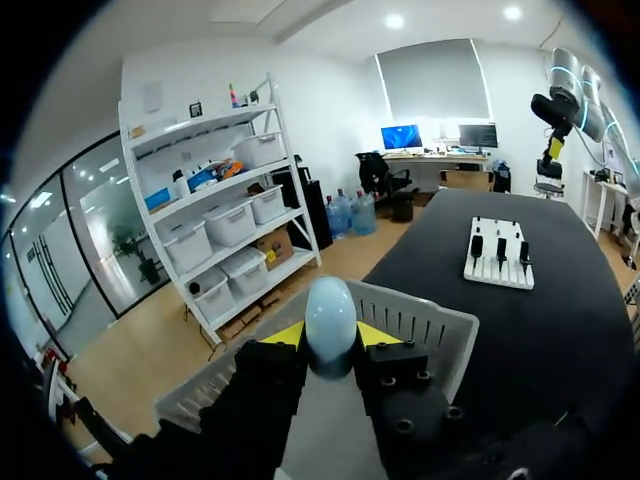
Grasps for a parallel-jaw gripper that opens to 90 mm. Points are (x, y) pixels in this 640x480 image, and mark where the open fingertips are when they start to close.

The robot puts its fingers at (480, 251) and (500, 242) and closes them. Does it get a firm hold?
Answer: No

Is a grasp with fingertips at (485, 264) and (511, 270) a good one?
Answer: No

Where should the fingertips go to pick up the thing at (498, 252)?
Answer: [[489, 253], [511, 255]]

